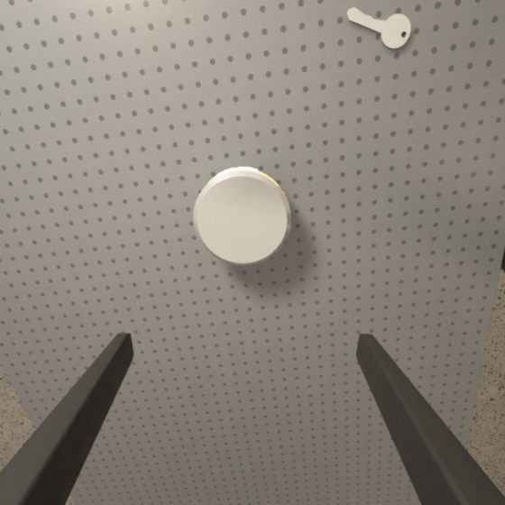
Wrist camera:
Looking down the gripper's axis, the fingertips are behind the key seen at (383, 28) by 191 millimeters.
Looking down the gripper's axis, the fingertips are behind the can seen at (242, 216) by 161 millimeters.
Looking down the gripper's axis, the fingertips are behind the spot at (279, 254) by 194 millimeters.
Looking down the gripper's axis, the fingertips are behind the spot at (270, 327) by 193 millimeters.
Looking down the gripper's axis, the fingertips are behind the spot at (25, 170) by 202 millimeters.
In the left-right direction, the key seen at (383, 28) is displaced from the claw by 106 millimeters to the right.
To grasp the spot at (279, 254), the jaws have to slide right.
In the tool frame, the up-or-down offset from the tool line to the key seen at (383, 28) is 143 millimeters up.
